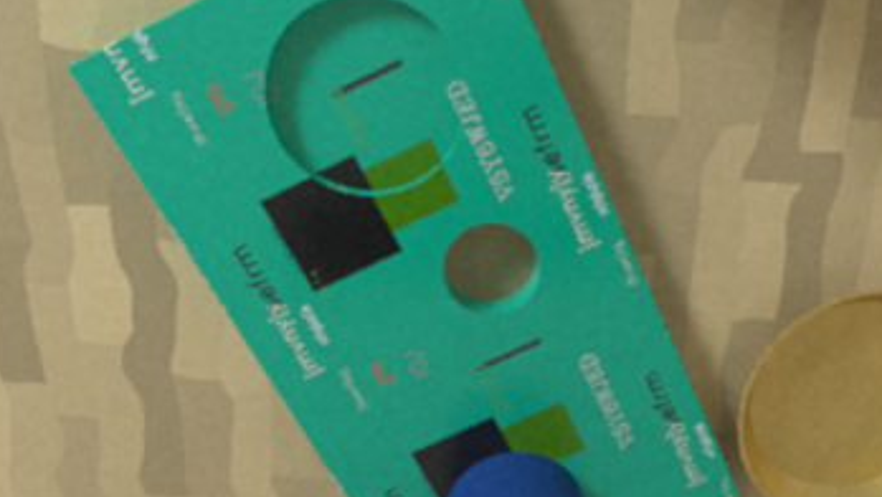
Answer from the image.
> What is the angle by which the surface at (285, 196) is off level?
0°
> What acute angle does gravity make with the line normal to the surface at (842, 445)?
0°
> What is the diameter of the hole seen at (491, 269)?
0.026 m
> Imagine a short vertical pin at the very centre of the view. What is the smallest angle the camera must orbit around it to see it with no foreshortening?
72°
